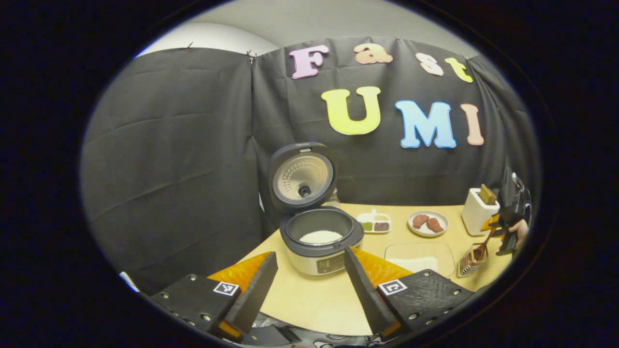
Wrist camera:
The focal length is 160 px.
(1) Taking depth into account, what's the distance between the small divided dish at x=375, y=222 and the spot at pixel x=233, y=275? A rough figure will do. Answer in a sentence.
Solution: My estimate is 702 mm.
(2) Determine whether the rice cooker at x=316, y=251 is positioned at a distance of less than 260 mm from the camera.
Solution: No.
(3) what is distance of the small divided dish at x=375, y=222 to the camera
A rough figure will do. Tell me briefly.
Solution: Estimated at 662 mm.
(4) I'd like the distance from the camera to the spot at pixel x=246, y=186. A rough figure will do. Answer in a sentence.
Solution: It's about 997 mm away.
(5) Is the gap between the camera and the spot at pixel x=312, y=205 smaller than 1000 mm?
Solution: Yes.
